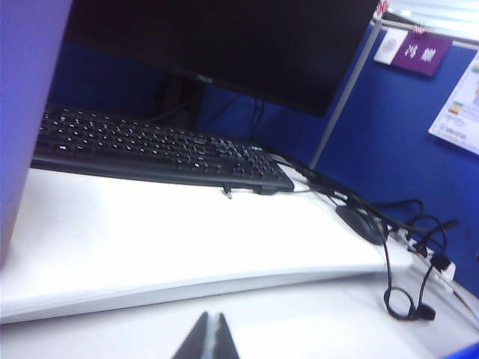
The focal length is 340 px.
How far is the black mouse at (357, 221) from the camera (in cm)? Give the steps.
True span ≈ 9.3 cm
Opposite edges: (336, 209), (386, 238)
Span in the image = √((386 - 336)² + (238 - 209)²) = 58 px
Distance = focal length · true span / span in the image = 340 · 9.3 / 58 = 54.5 cm
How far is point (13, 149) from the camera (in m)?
0.196
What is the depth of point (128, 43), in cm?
47.0
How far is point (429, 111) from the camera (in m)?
0.773
